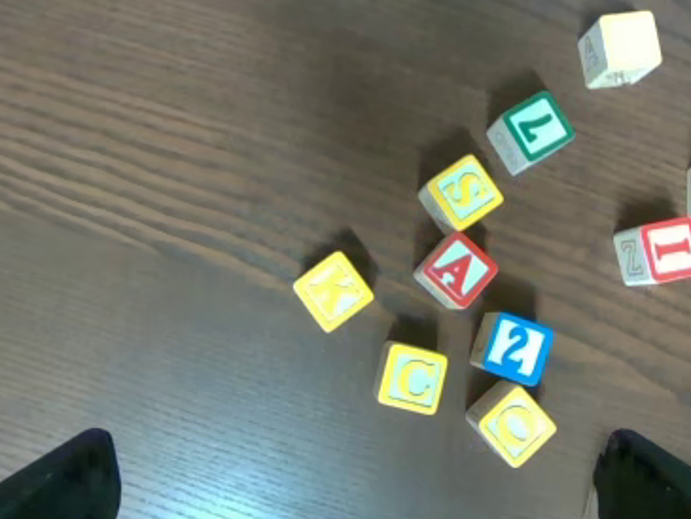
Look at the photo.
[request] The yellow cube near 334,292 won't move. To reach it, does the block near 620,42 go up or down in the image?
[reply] Down
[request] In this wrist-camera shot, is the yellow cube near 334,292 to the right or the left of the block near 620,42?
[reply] Left
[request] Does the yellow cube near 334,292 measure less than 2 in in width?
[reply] Yes
